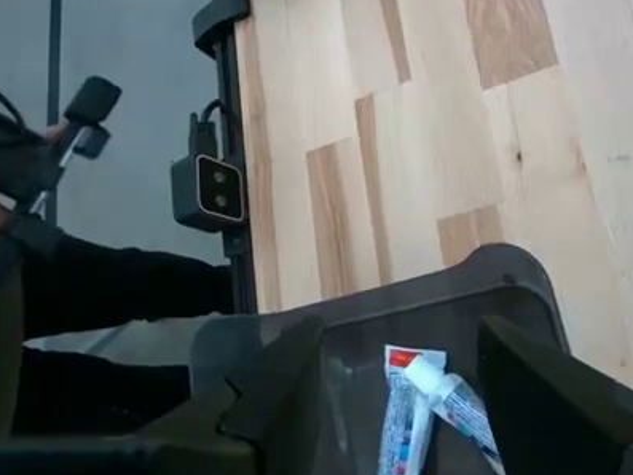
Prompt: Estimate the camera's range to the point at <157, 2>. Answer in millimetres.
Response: Roughly 1977 millimetres

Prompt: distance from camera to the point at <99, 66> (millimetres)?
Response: Roughly 2080 millimetres

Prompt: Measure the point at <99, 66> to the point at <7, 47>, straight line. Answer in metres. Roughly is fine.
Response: Roughly 0.73 metres

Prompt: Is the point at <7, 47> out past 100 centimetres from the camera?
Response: Yep

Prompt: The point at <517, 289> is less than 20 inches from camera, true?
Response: Yep

